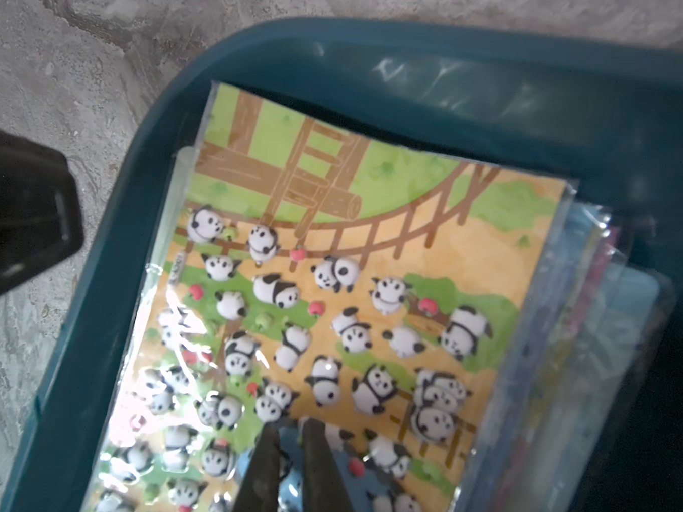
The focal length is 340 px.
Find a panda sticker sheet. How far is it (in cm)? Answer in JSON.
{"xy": [337, 283], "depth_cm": 10.0}
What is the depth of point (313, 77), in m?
0.11
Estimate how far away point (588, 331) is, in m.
0.08
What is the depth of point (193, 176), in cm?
10.8
